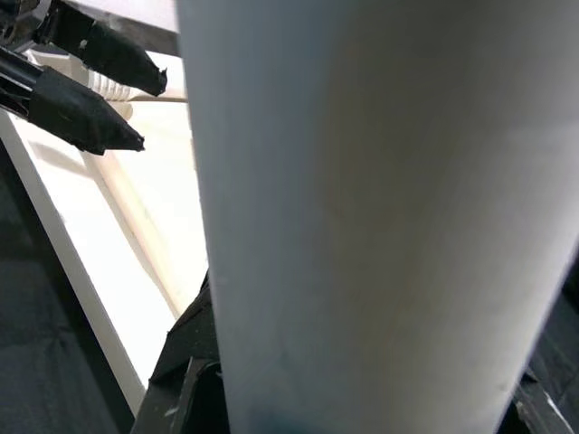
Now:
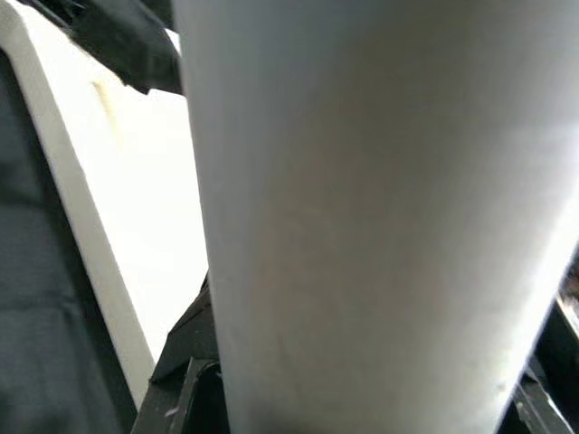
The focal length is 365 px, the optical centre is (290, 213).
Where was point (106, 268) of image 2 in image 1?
[99, 300]
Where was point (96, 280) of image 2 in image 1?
[93, 311]
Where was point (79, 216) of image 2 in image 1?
[72, 256]
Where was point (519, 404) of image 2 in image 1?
on the gripper
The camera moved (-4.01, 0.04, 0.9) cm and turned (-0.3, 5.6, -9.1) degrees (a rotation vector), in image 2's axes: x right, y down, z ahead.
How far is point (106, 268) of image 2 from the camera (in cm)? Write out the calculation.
In image 1: (99, 300)
Lens distortion: small
With the camera's turn undone = (99, 300) rotated by (0.3, -5.6, 9.1) degrees = (39, 267)
Parallax in x = 39 − 106 = -67 px
Pixels from centre = 39 − 290 = -251 px
Depth = (focal length × move right − pixels from centre × move ahead) ÷ parallax = (365 × (-4.01) − (-251) × 0.9) ÷ (-67) = (-1463.65 − (-225.9)) ÷ (-67) = -1237.75 ÷ (-67) = 18.5 cm
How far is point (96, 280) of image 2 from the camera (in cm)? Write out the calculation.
In image 1: (93, 311)
Lens distortion: small
With the camera's turn undone = (93, 311) rotated by (0.3, -5.6, 9.1) degrees = (31, 278)
Parallax in x = 31 − 96 = -65 px
Pixels from centre = 31 − 290 = -259 px
Depth = (focal length × move right − pixels from centre × move ahead) ÷ parallax = (365 × (-4.01) − (-259) × 0.9) ÷ (-65) = (-1463.65 − (-233.1)) ÷ (-65) = -1230.55 ÷ (-65) = 18.9 cm
